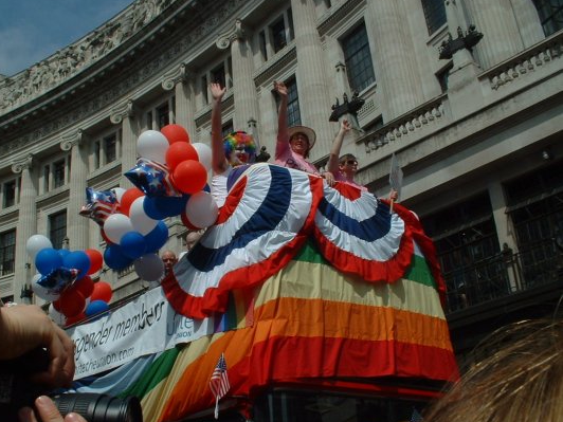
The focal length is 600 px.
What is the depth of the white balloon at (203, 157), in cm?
643.4
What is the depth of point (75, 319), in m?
7.920
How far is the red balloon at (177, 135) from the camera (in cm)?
668.0
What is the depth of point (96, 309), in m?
8.492
